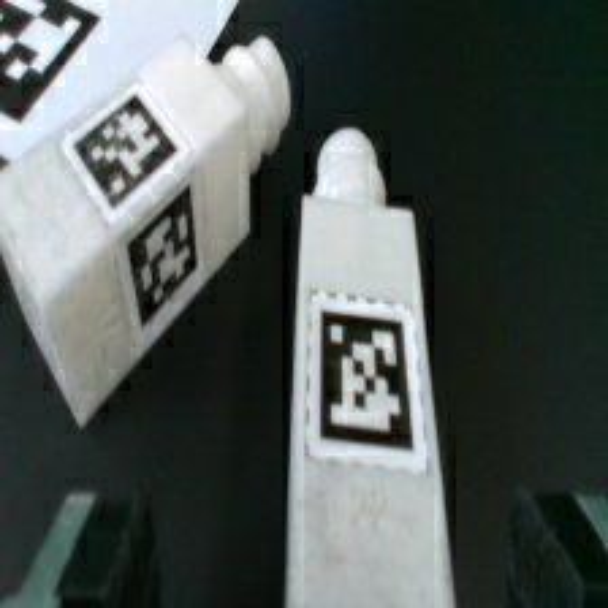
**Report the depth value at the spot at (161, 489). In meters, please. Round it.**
0.11 meters

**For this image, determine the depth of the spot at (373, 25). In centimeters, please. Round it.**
21 centimeters

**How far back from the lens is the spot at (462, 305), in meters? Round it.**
0.15 meters

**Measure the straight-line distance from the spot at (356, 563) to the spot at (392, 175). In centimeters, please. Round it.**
11 centimeters

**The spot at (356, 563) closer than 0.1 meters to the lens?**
yes

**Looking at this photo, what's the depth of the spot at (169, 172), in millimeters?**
115 millimeters

